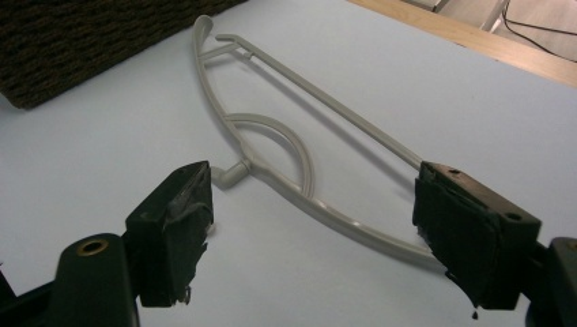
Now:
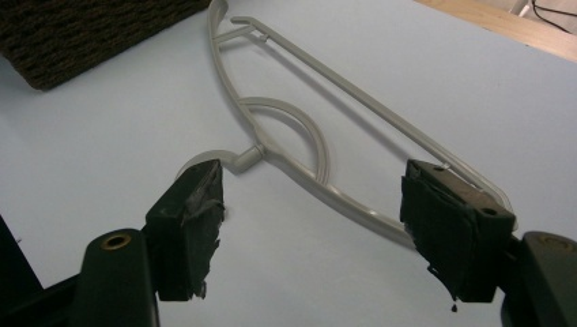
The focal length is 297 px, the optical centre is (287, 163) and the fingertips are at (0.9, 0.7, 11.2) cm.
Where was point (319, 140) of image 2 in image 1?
[304, 155]
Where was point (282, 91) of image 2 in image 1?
[267, 107]
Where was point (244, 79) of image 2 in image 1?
[230, 96]
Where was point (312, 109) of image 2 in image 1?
[296, 124]
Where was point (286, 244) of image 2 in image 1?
[273, 258]
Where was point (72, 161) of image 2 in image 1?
[57, 180]
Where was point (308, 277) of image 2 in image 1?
[296, 289]
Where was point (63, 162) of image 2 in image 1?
[47, 182]
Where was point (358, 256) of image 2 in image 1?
[345, 268]
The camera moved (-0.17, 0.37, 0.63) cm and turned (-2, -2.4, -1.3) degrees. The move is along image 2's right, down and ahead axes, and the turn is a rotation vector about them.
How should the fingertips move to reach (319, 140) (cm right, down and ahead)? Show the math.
Match in image 1: (304, 155)
Lens distortion: small
With the camera's turn undone = (304, 155) rotated by (2, 2.4, 1.3) degrees = (317, 145)
Shift in y = 145 − 140 = 5 px, too small to triangulate
Depth by eye ≈ 27.1 cm
Right of the camera = (x − centre x) × depth / focal length = (319 − 287) × 27.1 / 297 = 2.9 cm
Down from the camera = (y − centre y) × depth / focal length = (140 − 163) × 27.1 / 297 = -2.1 cm
From the fingertips = (right, down, depth) − fingertips = (2.9, -2.1, 27.1) − (0.9, 0.7, 11.2) = (2.0, -2.8, 15.9) cm
Between the fingers? no
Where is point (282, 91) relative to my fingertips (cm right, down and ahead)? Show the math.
Match in image 1: (267, 107)
Lens distortion: small
With the camera's turn undone = (267, 107) rotated by (2, 2.4, 1.3) degrees = (281, 96)
Shift in y = 96 − 91 = 5 px, too small to triangulate
Depth by eye ≈ 30.8 cm
Right of the camera = (x − centre x) × depth / focal length = (282 − 287) × 30.8 / 297 = -0.5 cm
Down from the camera = (y − centre y) × depth / focal length = (91 − 163) × 30.8 / 297 = -7.5 cm
From the fingertips = (right, down, depth) − fingertips = (-0.5, -7.5, 30.8) − (0.9, 0.7, 11.2) = (-1.4, -8.2, 19.6) cm
Between the fingers? no
